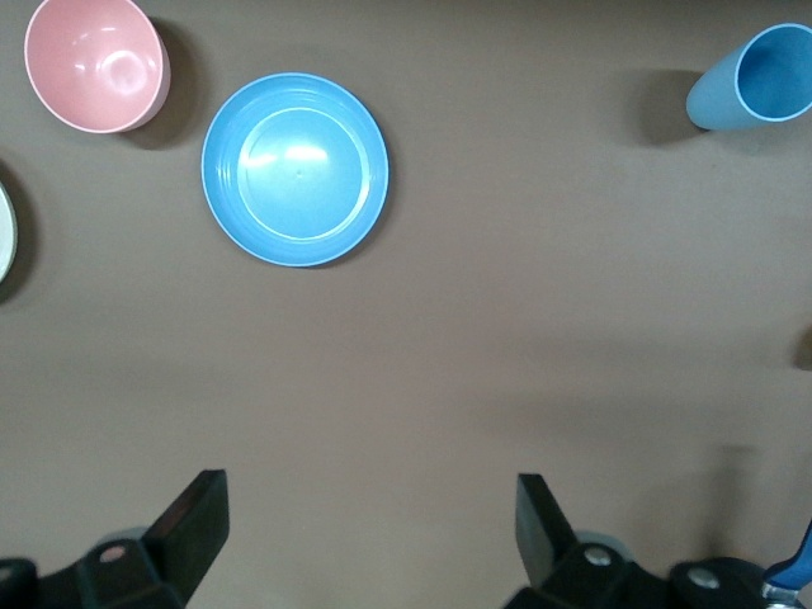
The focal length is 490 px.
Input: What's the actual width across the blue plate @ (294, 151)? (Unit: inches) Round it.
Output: Just about 8 in.
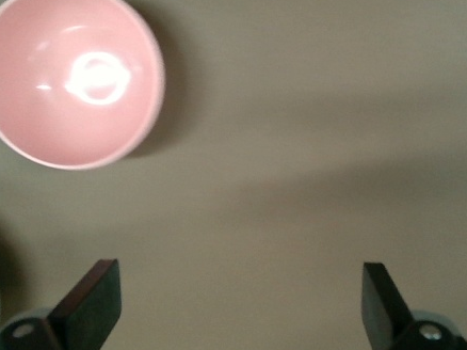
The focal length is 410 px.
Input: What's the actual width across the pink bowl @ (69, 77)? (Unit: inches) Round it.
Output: Just about 5 in.
